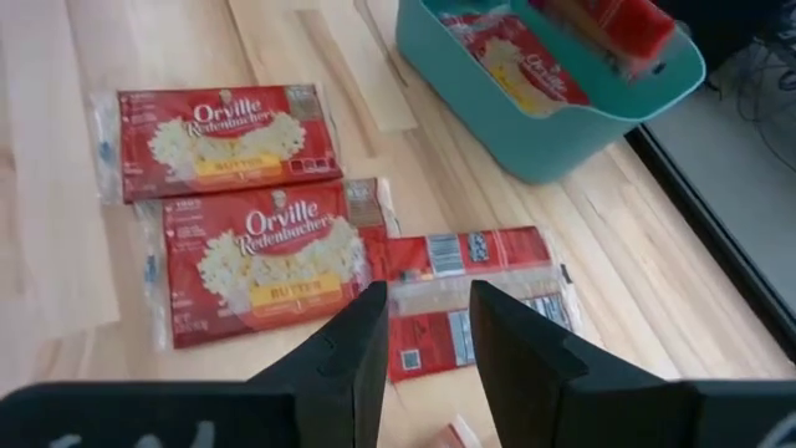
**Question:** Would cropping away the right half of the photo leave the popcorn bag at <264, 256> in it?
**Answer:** yes

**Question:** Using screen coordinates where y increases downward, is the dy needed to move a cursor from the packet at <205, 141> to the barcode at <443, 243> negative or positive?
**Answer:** positive

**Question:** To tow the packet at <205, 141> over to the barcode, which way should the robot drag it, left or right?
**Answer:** right

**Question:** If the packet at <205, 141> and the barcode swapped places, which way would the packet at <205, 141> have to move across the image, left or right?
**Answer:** right

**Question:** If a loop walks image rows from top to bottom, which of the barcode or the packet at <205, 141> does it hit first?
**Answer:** the packet

